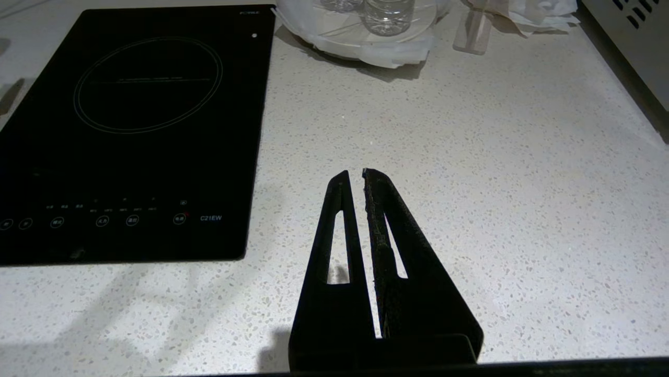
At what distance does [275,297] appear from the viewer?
11.78 inches

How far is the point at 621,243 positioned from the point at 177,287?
423 millimetres

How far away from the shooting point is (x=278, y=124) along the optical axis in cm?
40.9

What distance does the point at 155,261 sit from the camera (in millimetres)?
316

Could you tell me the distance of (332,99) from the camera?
432mm

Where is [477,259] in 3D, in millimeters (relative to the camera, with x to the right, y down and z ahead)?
(133, 65, 316)

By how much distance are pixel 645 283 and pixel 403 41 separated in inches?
14.45

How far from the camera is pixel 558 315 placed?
0.288 meters

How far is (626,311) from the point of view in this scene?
29.0 cm

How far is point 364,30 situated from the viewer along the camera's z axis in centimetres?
46.0

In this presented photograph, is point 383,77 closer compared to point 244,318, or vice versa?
point 244,318

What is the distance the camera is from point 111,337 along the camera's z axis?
28.2cm

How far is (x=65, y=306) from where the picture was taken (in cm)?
29.6

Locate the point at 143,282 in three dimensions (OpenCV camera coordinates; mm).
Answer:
(-176, 84, 307)

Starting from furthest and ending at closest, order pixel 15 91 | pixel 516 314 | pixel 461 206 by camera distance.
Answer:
pixel 15 91
pixel 461 206
pixel 516 314

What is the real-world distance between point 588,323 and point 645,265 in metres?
0.090

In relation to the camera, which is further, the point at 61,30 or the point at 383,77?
the point at 61,30

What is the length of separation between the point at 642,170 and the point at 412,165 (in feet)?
0.837

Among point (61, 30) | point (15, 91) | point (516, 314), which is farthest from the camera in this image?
point (61, 30)

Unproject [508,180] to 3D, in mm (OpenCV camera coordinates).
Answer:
(187, -11, 364)

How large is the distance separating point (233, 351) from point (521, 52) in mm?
523

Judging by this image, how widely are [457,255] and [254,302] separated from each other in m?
0.192

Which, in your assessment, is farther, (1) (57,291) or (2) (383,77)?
(2) (383,77)
